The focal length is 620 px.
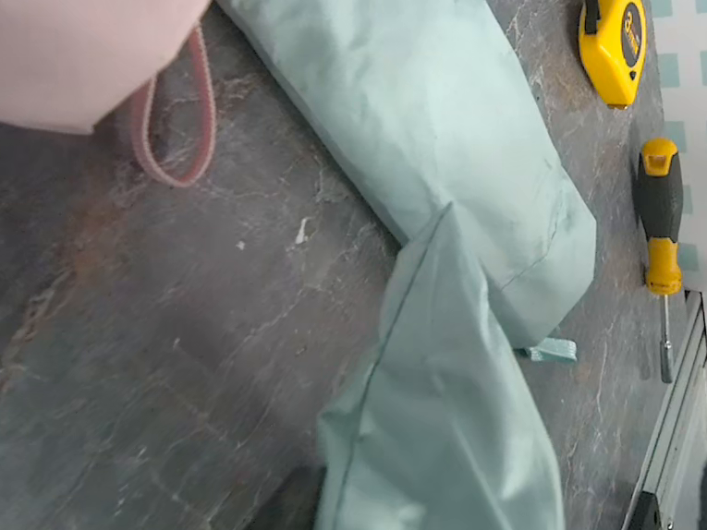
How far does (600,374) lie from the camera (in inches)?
14.72

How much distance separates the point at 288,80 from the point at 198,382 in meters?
0.071

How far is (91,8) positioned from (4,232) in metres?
0.051

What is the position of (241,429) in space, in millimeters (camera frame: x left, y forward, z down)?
(26, 180, 38)

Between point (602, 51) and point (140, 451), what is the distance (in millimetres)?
265

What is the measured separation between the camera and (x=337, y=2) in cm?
14.2

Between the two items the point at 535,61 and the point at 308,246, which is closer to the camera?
the point at 308,246

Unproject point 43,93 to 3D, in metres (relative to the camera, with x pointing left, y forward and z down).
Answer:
(0.046, 0.107, -0.026)

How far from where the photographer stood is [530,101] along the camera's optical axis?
0.628 feet

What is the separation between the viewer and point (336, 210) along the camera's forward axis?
0.196 metres

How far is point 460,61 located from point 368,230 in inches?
2.52

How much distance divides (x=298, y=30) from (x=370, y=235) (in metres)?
0.077

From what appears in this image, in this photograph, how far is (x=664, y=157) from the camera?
0.382 metres

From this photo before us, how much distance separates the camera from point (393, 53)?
153 mm

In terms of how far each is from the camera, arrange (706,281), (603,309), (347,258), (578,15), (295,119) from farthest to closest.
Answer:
(706,281), (603,309), (578,15), (347,258), (295,119)

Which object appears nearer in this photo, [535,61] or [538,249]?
[538,249]

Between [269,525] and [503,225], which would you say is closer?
[269,525]

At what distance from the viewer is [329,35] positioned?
146 millimetres

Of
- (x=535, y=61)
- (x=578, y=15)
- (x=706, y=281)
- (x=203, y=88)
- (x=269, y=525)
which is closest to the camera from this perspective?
(x=269, y=525)

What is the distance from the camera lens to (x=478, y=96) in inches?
6.75

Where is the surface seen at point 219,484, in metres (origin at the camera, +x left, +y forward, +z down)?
(0.030, 0.176, 0.049)

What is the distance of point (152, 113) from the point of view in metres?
0.151

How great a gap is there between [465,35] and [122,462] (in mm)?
123
